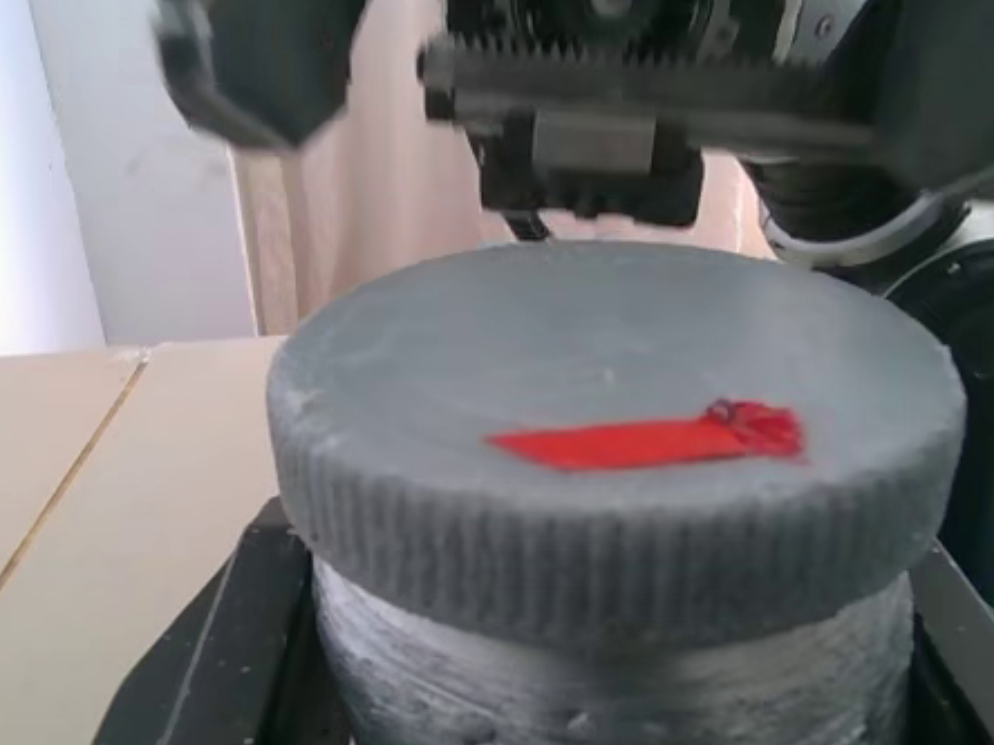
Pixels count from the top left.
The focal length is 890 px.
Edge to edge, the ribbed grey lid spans 0.045 metres.
